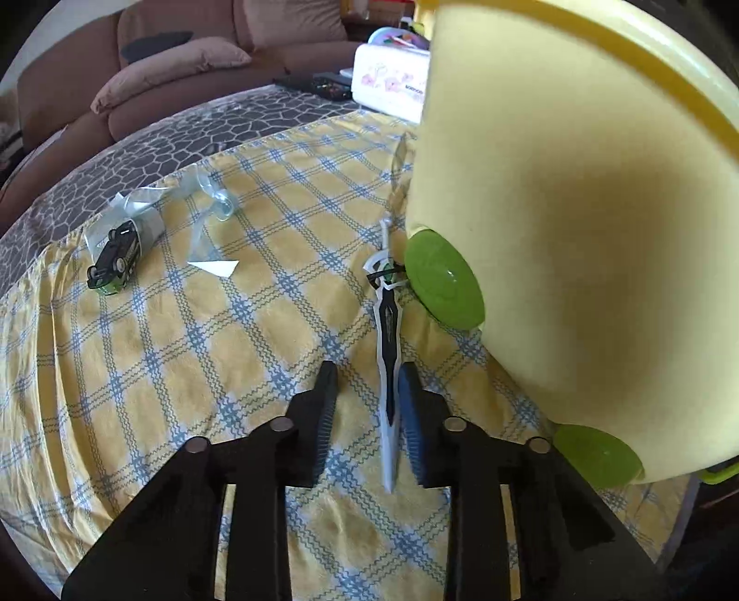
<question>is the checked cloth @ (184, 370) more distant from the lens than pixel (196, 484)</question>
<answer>Yes</answer>
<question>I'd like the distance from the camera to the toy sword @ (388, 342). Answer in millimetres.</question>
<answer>135 mm</answer>
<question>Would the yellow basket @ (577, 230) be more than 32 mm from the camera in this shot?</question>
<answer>Yes</answer>
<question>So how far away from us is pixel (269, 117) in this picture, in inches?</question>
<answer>11.8 in</answer>
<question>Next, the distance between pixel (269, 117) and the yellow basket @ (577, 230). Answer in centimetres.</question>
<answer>37.1 cm</answer>
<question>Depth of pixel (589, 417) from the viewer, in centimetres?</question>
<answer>7.9 cm</answer>
